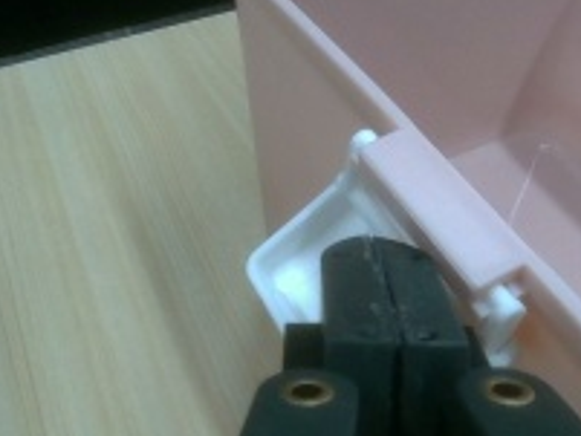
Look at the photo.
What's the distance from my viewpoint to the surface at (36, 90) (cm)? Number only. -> 31.5
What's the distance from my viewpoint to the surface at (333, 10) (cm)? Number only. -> 19.2
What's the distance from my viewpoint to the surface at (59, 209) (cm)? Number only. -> 26.5
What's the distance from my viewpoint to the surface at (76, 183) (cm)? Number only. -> 27.5
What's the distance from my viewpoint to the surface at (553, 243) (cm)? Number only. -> 24.8
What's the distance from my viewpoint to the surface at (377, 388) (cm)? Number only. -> 7.2
